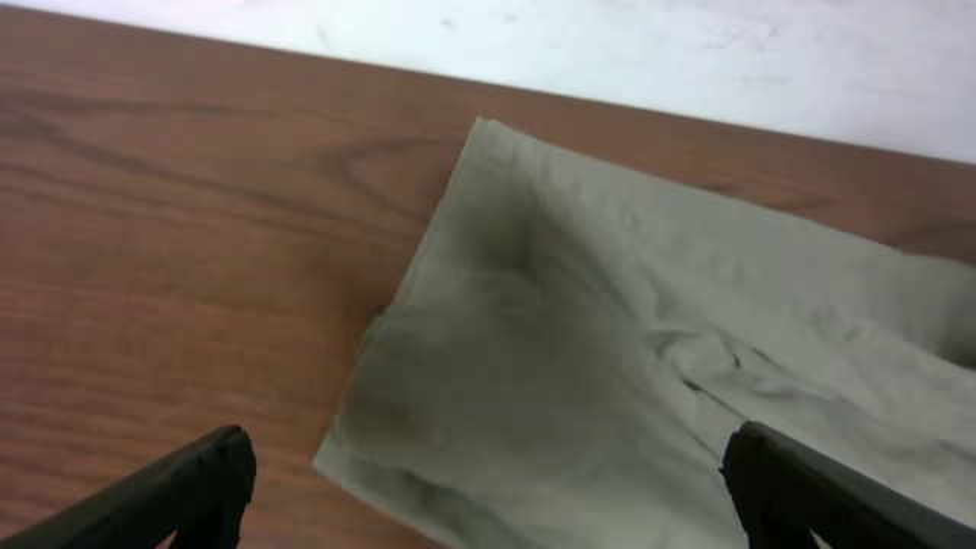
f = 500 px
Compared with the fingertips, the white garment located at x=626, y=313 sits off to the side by 8.3 cm right.
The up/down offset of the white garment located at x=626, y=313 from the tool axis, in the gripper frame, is 8.4 cm down.
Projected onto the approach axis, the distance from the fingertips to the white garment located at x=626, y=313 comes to 19.5 cm.
